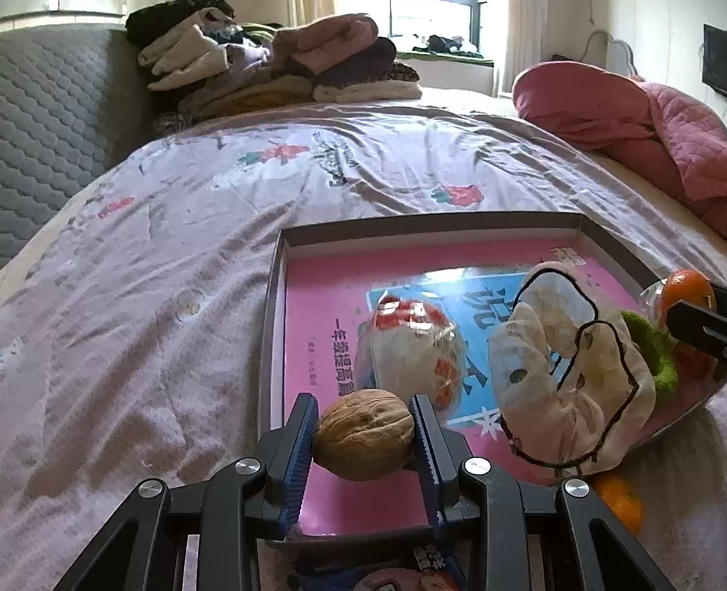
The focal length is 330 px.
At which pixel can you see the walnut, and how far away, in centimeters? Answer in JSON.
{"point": [364, 434], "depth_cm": 9.4}
